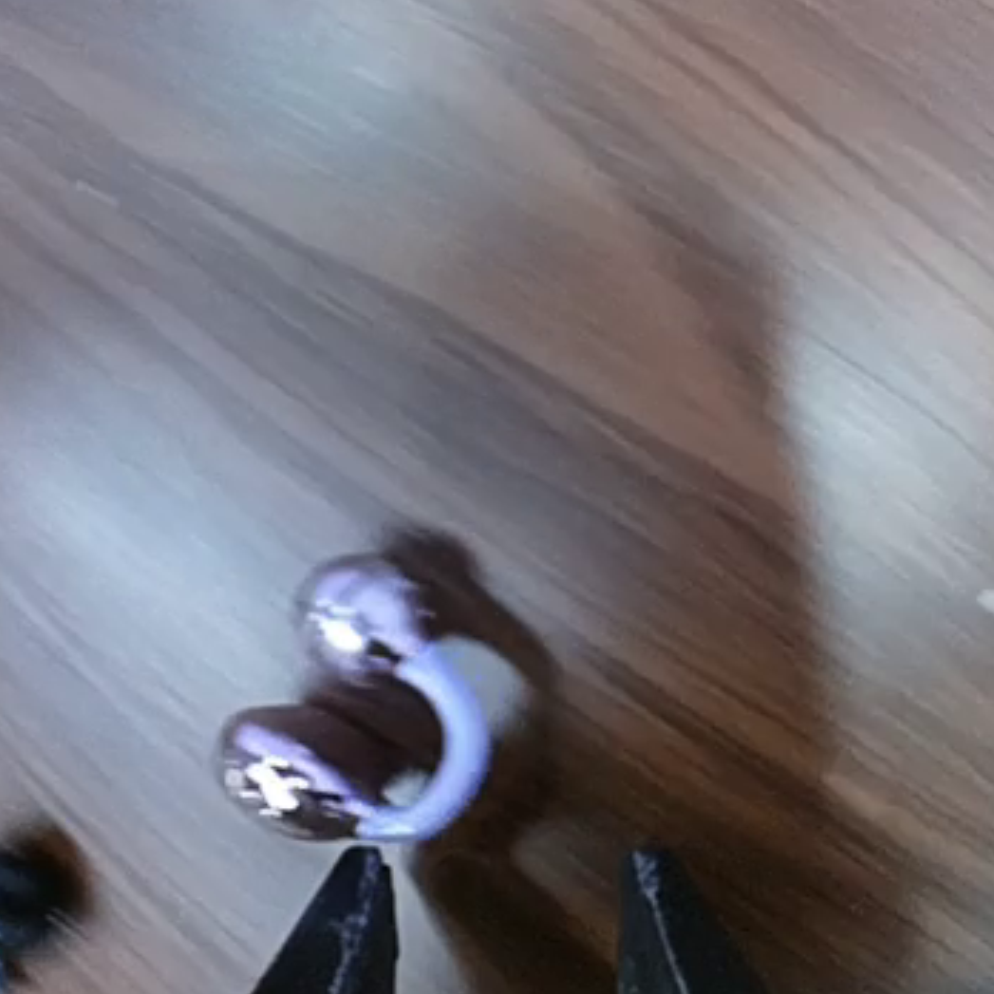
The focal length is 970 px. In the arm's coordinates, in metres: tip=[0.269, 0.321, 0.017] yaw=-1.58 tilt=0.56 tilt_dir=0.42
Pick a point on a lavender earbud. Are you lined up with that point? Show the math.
Lavender earbud: pixel (363, 733)
Where the gripper would land: (517, 876)
Error right in the image ≈ -0.016 m
Error up in the image ≈ 0.017 m
Image right, in the arm's axes = (cos(yaw), sin(yaw)) = (cos(-1.58), sin(-1.58)) = (-0.009, -1.000)
Image up, in the arm's axes = (-sin(yaw), cos(yaw)) = (1.000, -0.009)
Move = error right × image right + error up × image up = -0.016 × (-0.009, -1.000) + 0.017 × (1.000, -0.009) = (0.017, 0.016) m
Target = tip + move = (0.269, 0.321) + (0.017, 0.016) = (0.286, 0.337) m
Distance to move = √(0.017² + 0.016²) = 0.023 m
Lined up (within 0.02 m)? 0.023 ≥ 0.02, so no
